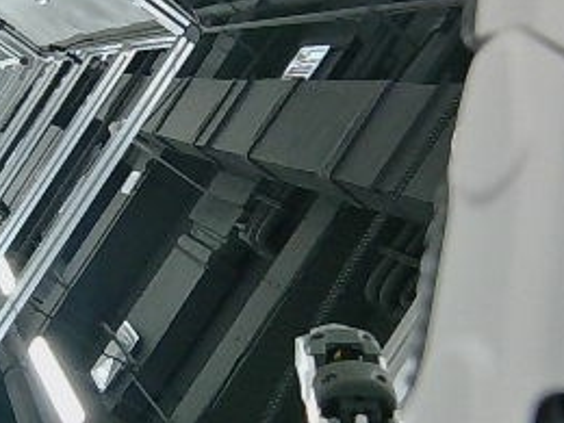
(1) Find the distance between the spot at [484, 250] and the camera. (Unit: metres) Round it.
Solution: approx. 0.20 m
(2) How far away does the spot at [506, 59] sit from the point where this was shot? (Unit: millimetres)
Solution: approx. 216 mm
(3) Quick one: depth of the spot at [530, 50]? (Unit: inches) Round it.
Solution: approx. 8 in
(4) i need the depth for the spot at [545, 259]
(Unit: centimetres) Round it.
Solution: approx. 20 cm
